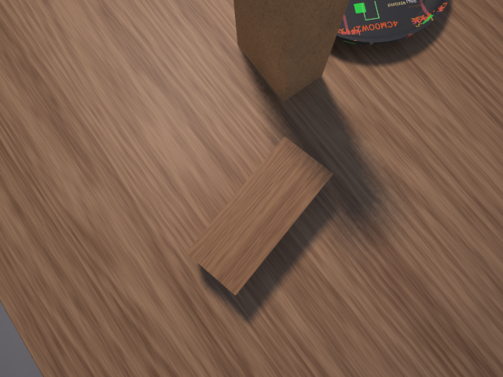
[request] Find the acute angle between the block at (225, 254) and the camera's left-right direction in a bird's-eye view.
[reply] 50 deg
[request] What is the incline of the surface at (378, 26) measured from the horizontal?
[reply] 0 deg
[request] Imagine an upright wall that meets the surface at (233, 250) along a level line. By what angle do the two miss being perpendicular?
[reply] 0 deg
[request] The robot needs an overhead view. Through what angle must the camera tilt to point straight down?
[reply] 11 deg
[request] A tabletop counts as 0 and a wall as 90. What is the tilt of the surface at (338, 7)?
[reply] 90 deg
